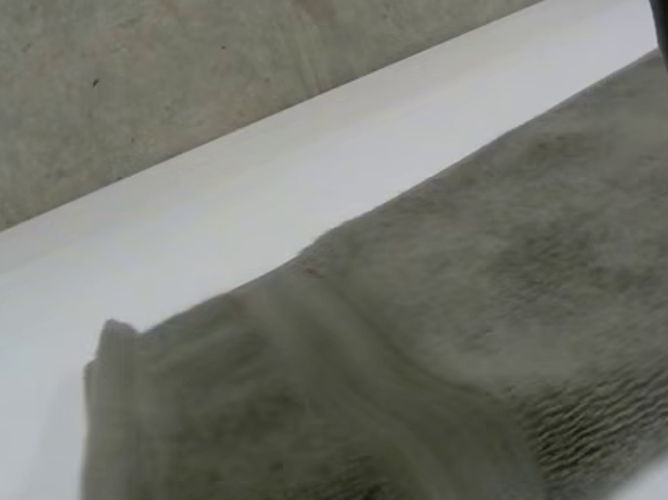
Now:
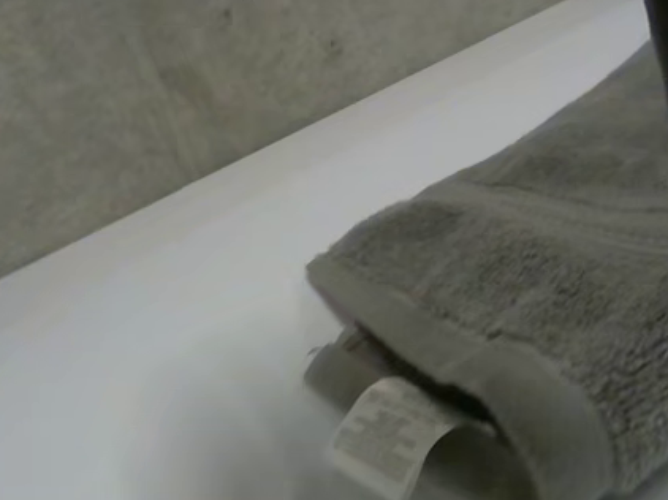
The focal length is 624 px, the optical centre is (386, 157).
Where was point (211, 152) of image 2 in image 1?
[331, 70]
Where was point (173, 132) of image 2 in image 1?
[298, 47]
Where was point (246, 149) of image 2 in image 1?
[363, 69]
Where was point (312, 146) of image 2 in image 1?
[432, 68]
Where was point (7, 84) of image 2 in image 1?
out of view
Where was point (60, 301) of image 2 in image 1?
[209, 189]
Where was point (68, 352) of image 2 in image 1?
[231, 227]
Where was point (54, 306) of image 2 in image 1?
[204, 192]
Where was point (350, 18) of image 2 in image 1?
out of view
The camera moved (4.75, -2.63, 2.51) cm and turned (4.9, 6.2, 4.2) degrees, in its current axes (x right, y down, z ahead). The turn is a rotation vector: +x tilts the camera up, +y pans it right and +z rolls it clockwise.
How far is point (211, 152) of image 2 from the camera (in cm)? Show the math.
Match in image 1: (331, 70)
Lens distortion: small
Without the rotation = (331, 70) rotated by (-4.9, -6.2, -4.2) degrees = (258, 130)
Shift in x = 258 − 211 = 47 px
Pixels from centre = 258 − 386 = -128 px
Depth = (focal length × move right − pixels from centre × move ahead) ÷ shift = (624 × 4.75 − (-128) × 2.51) ÷ 47 = (2964 − (-321.28)) ÷ 47 = 3285.28 ÷ 47 = 69.9 cm
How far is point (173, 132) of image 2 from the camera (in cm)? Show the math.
Match in image 1: (298, 47)
Lens distortion: small
Without the rotation = (298, 47) rotated by (-4.9, -6.2, -4.2) degrees = (223, 109)
Shift in x = 223 − 173 = 50 px
Pixels from centre = 223 − 386 = -163 px
Depth = (focal length × move right − pixels from centre × move ahead) ÷ shift = (624 × 4.75 − (-163) × 2.51) ÷ 50 = (2964 − (-409.13)) ÷ 50 = 3373.13 ÷ 50 = 67.5 cm
